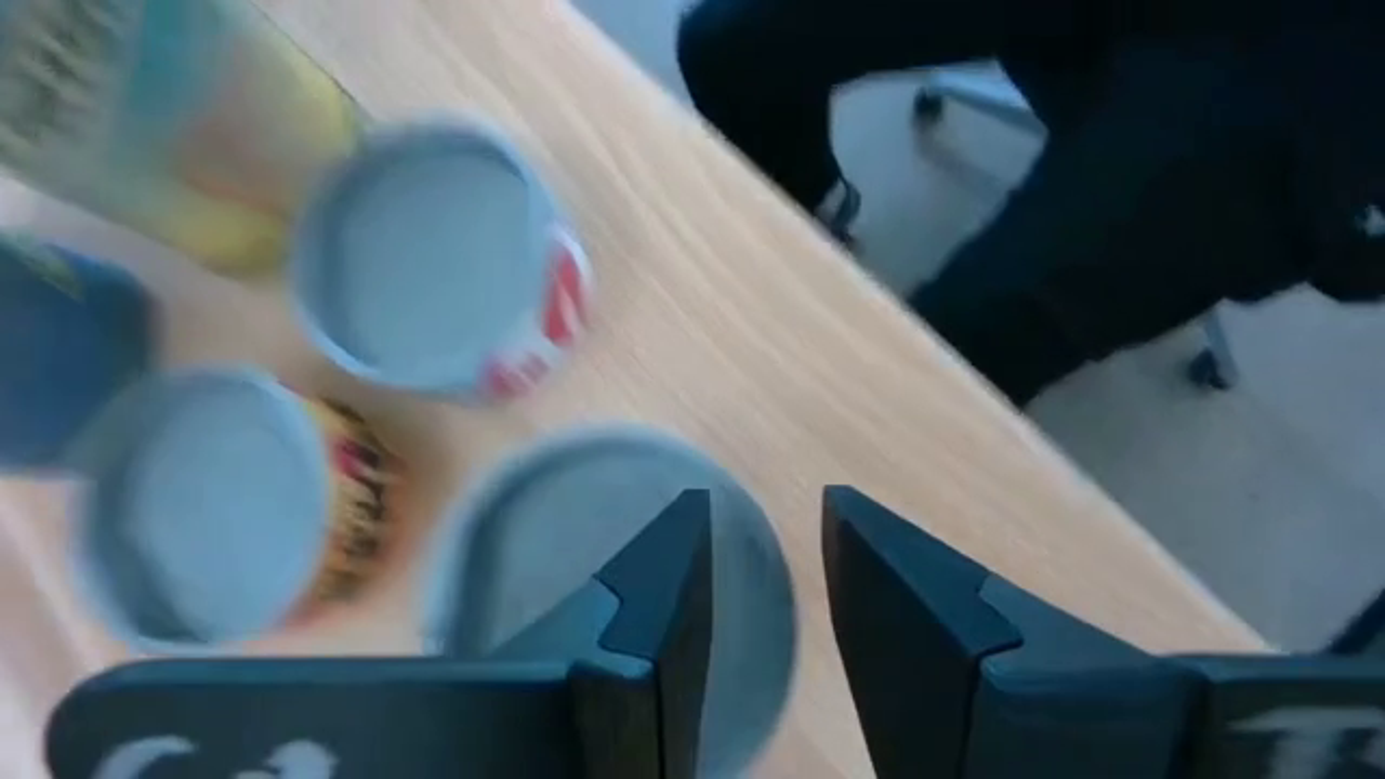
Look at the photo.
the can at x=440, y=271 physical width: 6.9 cm.
